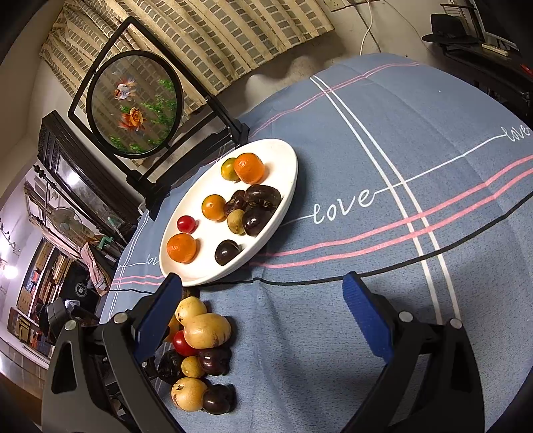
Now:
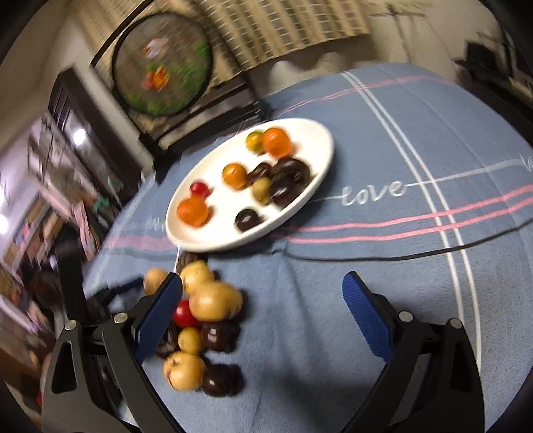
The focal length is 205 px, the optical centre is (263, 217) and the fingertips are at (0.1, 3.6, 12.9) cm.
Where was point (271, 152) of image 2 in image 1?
[243, 179]
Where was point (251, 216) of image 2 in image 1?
[228, 248]
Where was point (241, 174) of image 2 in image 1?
[218, 206]
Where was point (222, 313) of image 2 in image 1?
[212, 340]
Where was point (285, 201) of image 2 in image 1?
[256, 230]
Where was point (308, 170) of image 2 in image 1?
[276, 195]
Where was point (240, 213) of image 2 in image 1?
[221, 244]
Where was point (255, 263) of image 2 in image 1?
[239, 292]
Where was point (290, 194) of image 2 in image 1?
[261, 222]
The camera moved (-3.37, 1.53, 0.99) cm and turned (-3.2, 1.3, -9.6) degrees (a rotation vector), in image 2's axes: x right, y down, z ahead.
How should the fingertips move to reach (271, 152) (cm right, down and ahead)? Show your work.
Match in image 1: (243, 179)
Lens distortion: small
Corrected for the turn = (243, 179) rotated by (3.2, -1.3, 9.6) degrees = (246, 164)
Parallax in x = 246 − 271 = -25 px
Pixels from centre = 246 − 263 = -17 px
Depth = (focal length × move right − pixels from centre × move ahead) ÷ parallax = (205 × (-3.37) − (-17) × 0.99) ÷ (-25) = (-690.85 − (-16.83)) ÷ (-25) = -674.02 ÷ (-25) = 27.0 cm
Right of the camera ≈ 1.0 cm
Down from the camera ≈ -9.0 cm
From the fingertips = (right, down, depth) − fingertips = (1.0, -9.0, 27.0) − (0.1, 3.6, 12.9) = (0.9, -12.6, 14.1) cm
Between the fingers? no
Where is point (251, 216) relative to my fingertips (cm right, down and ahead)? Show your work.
Match in image 1: (228, 248)
Lens distortion: small
Corrected for the turn = (228, 248) rotated by (3.2, -1.3, 9.6) degrees = (220, 230)
Parallax in x = 220 − 251 = -31 px
Pixels from centre = 220 − 263 = -43 px
Depth = (focal length × move right − pixels from centre × move ahead) ÷ parallax = (205 × (-3.37) − (-43) × 0.99) ÷ (-31) = (-690.85 − (-42.57)) ÷ (-31) = -648.28 ÷ (-31) = 20.9 cm
Right of the camera = (x − centre x) × depth ÷ focal length = (251 − 263) × 20.9 ÷ 205 = -1.2 cm
Down from the camera = (y − centre y) × depth ÷ focal length = (216 − 217) × 20.9 ÷ 205 = -0.1 cm
From the fingertips = (right, down, depth) − fingertips = (-1.2, -0.1, 20.9) − (0.1, 3.6, 12.9) = (-1.3, -3.7, 8.0) cm
Between the fingers? no
